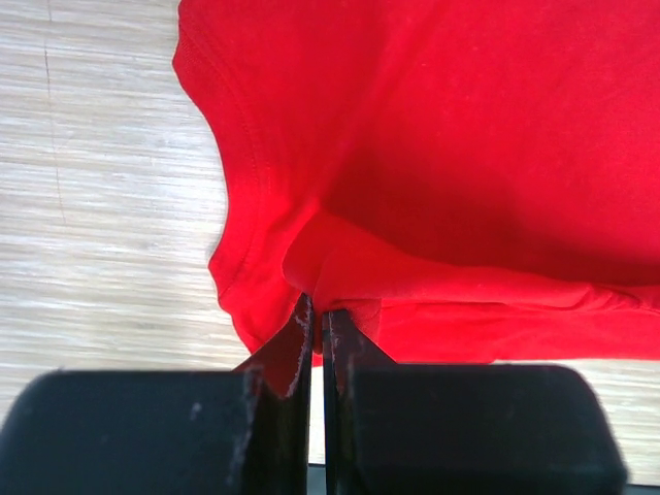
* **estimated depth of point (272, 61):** 207mm
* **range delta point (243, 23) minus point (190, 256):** -67mm
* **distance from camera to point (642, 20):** 196mm
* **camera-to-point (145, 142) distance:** 229mm
